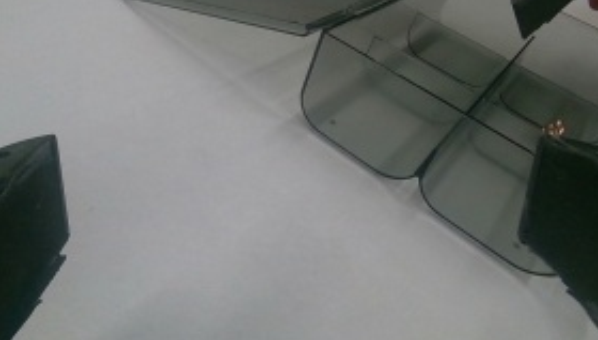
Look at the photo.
(1) Which is the more distant of the point at (528, 71) and the point at (342, 189)?
Solution: The point at (528, 71).
(2) From this vantage point, how far off is the point at (432, 242)? Say it as you would aloud.
Solution: Nineteen centimetres.
(3) Of the point at (413, 302) and the point at (537, 212), is the latter farther from the camera?
Solution: No.
(4) Is the point at (242, 206) less than 30 centimetres away from where the picture was taken?
Solution: Yes.
(5) How far does the point at (569, 174) lie from the point of view of this shot? Say it as you would aloud.
Solution: Eight centimetres.
(6) The point at (569, 174) to the point at (432, 242), how far? Say it as you would aloud.
Solution: Eleven centimetres.
